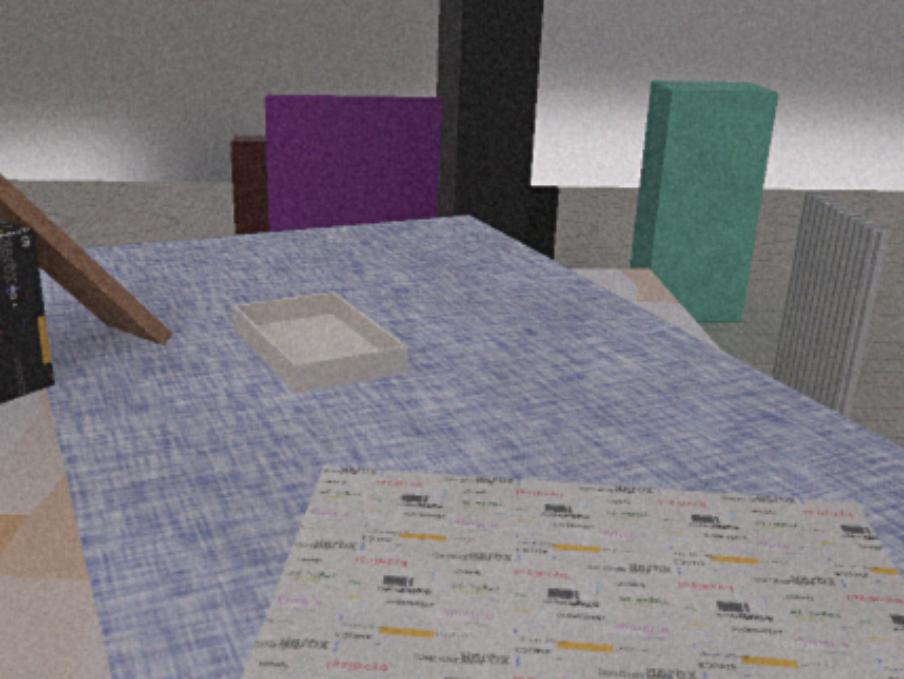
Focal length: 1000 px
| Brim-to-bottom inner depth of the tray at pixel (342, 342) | 1.2 cm |
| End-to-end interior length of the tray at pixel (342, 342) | 8.9 cm |
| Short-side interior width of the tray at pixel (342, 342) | 5.6 cm |
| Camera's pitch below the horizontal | 21 deg |
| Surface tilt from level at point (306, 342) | 0 deg |
